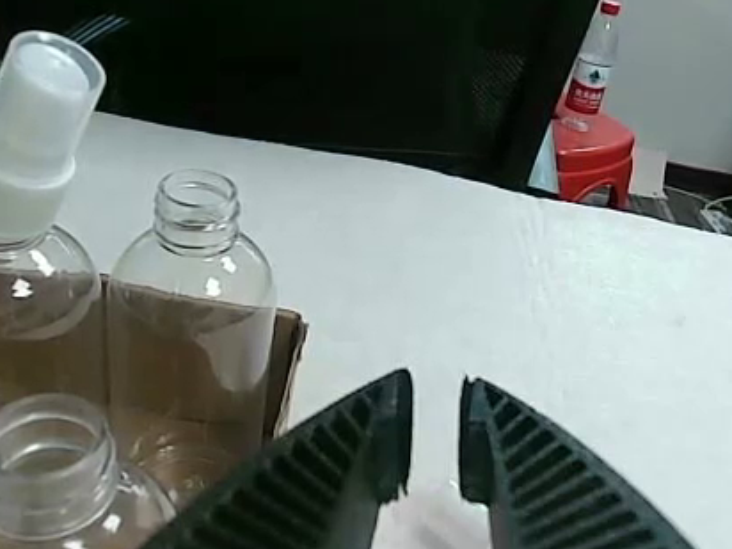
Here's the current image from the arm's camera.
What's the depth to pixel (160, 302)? 214 mm
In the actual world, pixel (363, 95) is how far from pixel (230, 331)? 476 mm
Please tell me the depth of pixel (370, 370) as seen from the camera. 331 mm
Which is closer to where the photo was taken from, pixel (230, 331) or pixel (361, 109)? pixel (230, 331)
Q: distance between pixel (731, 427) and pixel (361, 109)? 431 mm
